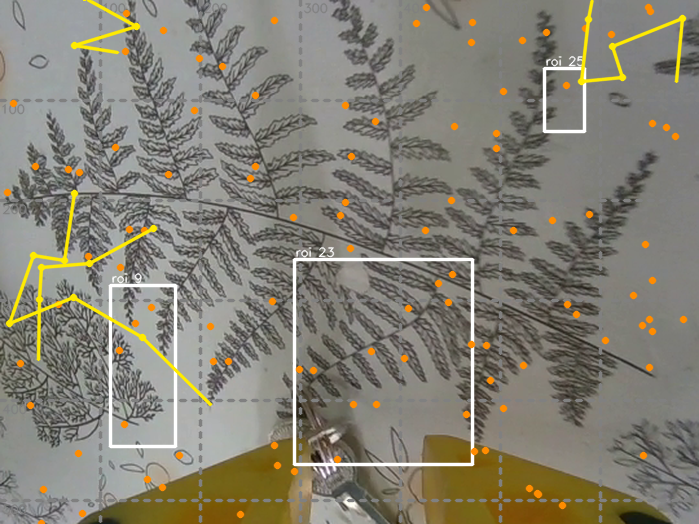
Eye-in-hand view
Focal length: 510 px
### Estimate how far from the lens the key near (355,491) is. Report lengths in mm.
roughly 116 millimetres

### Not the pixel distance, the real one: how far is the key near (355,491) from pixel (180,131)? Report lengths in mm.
roughly 91 millimetres

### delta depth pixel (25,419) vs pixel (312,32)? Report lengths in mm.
roughly 67 millimetres

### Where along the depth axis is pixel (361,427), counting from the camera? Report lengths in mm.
roughly 112 millimetres

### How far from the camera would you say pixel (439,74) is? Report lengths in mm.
roughly 90 millimetres

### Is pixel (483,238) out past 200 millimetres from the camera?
nope

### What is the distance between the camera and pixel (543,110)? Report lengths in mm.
roughly 84 millimetres

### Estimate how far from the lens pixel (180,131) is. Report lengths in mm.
roughly 115 millimetres

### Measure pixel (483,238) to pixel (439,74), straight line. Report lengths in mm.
roughly 30 millimetres

